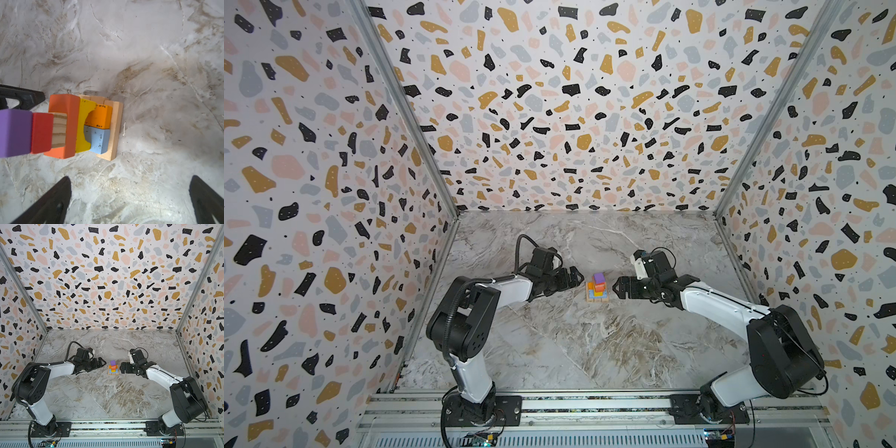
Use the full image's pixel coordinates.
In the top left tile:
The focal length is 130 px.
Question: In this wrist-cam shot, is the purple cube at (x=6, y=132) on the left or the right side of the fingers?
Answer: left

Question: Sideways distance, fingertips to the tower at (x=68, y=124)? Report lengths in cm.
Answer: 5.9 cm left

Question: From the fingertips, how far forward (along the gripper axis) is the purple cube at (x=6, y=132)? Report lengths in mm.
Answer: about 6 mm

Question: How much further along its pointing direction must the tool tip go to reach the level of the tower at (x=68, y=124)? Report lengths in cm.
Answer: about 4.3 cm

